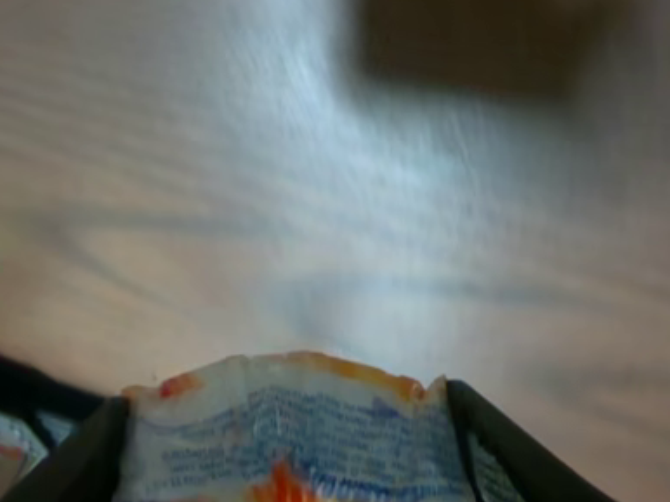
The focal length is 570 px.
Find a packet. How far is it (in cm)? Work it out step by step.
Position in the image: (294, 449)
Endpoints: (127, 448), (455, 448)
Size in pixels = 455 - 127 = 328 px
Real size ≈ 4.8 cm
Depth = focal length × real size / size in pixels = 570 × 4.8 / 328 = 8.3 cm
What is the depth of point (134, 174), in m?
0.177
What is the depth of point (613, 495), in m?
0.236
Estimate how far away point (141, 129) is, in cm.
16.0
